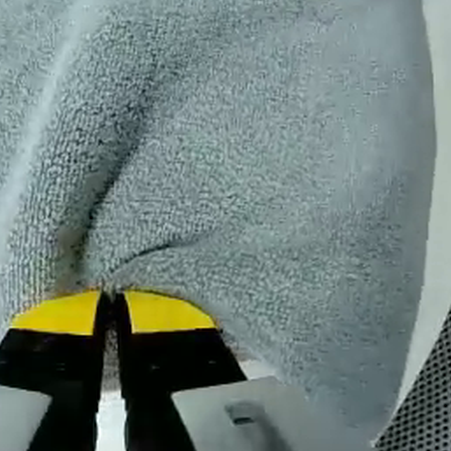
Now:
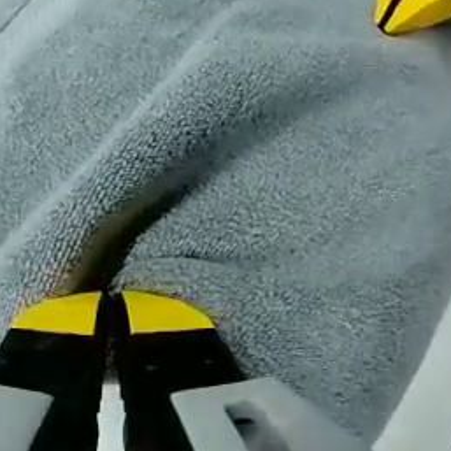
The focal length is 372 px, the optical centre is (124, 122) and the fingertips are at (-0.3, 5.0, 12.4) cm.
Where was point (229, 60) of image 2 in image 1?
[129, 18]
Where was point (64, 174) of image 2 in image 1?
out of view
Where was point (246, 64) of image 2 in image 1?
[148, 17]
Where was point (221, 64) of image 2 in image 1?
[123, 25]
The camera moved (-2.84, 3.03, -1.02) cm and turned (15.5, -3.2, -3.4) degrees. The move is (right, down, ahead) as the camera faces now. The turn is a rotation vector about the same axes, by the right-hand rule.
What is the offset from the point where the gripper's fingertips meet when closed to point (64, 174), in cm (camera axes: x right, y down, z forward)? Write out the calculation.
Same point in image 1: out of view, so can't triangulate
Depth by eye ≈ 15.6 cm
Right of the camera = (x − centre x) × depth ÷ focal length = (64 − 124) × 15.6 ÷ 372 = -2.5 cm
Down from the camera = (y − centre y) × depth ÷ focal length = (174 − 122) × 15.6 ÷ 372 = 2.2 cm
Offset = (right, down, depth) − fingertips = (-2.5, 2.2, 15.6) − (-0.3, 5.0, 12.4) = (-2.2, -2.8, 3.2) cm
Between the fingers? no
